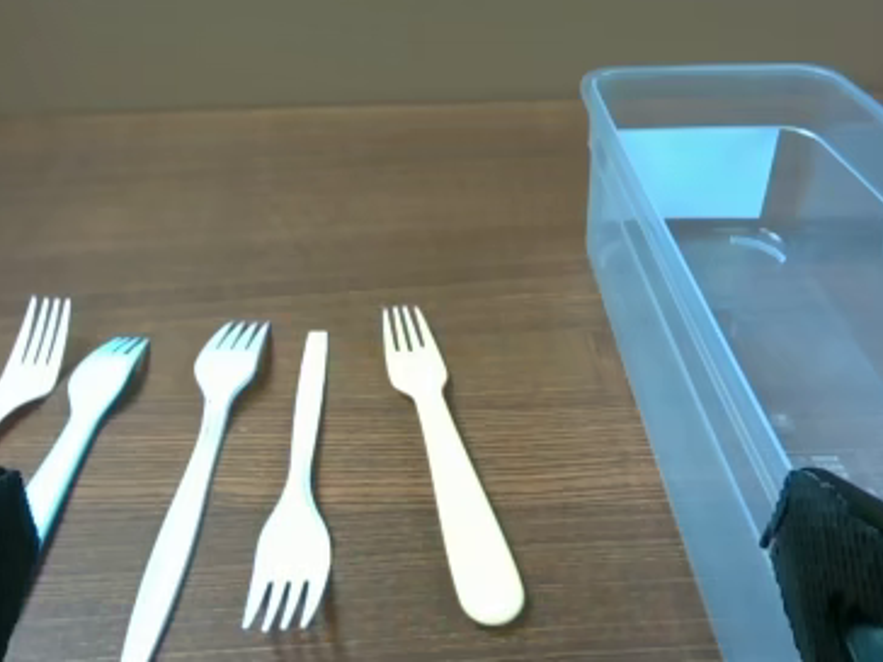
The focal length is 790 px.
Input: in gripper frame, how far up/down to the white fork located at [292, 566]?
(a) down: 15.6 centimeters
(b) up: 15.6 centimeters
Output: (a) down: 15.6 centimeters
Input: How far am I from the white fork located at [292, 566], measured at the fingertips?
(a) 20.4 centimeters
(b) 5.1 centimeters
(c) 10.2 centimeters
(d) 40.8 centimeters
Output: (a) 20.4 centimeters
